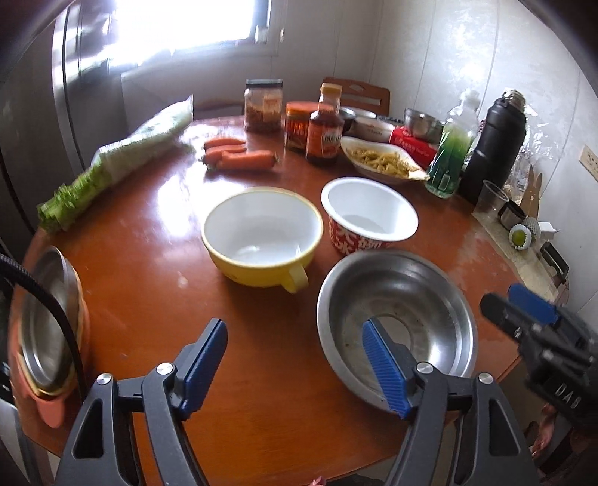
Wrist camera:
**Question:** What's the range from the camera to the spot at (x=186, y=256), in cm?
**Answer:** Around 23.0 centimeters.

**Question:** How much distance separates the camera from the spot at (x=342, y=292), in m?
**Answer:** Close to 0.182 meters.

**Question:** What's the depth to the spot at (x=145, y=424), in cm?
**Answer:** I'd say 11.5 centimeters.

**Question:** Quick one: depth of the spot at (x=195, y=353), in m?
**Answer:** About 0.081 meters from the camera.

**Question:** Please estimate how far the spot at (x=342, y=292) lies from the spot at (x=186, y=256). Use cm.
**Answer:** Around 16.7 centimeters, point to point.

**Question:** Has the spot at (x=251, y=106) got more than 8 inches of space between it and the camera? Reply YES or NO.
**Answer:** YES.

